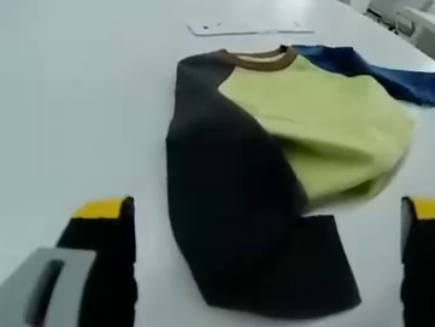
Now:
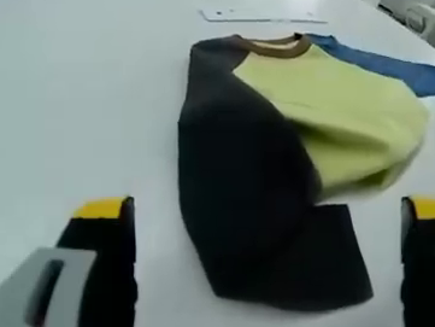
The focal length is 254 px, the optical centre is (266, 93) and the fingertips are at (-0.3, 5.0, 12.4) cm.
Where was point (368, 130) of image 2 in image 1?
[352, 143]
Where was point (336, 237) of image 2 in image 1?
[323, 247]
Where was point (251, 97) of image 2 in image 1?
[235, 113]
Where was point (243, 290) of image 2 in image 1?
[233, 300]
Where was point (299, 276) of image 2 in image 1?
[287, 286]
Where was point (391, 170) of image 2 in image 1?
[377, 180]
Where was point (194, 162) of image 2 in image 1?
[182, 178]
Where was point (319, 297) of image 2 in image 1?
[308, 305]
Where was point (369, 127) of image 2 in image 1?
[353, 139]
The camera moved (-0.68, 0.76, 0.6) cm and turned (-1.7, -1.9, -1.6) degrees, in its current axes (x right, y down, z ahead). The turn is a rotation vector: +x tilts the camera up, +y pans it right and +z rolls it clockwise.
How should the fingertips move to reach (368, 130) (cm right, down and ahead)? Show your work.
Match in image 1: (352, 143)
Lens distortion: small
Corrected for the turn = (352, 143) rotated by (1.7, 1.9, 1.6) degrees = (360, 138)
Parallax in x = 360 - 368 = -8 px, too small to triangulate
Depth by eye ~ 22.8 cm
Right of the camera ~ 9.7 cm
Down from the camera ~ 3.6 cm
From the fingertips = (right, down, depth) - fingertips = (9.7, 3.6, 22.8) - (-0.3, 5.0, 12.4) = (10.0, -1.4, 10.4) cm
If I closed now, would that point be between the fingertips? no
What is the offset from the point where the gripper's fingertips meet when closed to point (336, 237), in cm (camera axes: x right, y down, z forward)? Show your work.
Match in image 1: (323, 247)
Lens distortion: too large to triangulate
Depth by eye ~ 17.2 cm
Right of the camera ~ 5.6 cm
Down from the camera ~ 11.3 cm
From the fingertips = (right, down, depth) - fingertips = (5.6, 11.3, 17.2) - (-0.3, 5.0, 12.4) = (5.9, 6.3, 4.8) cm
If I closed now, would that point be between the fingertips? no
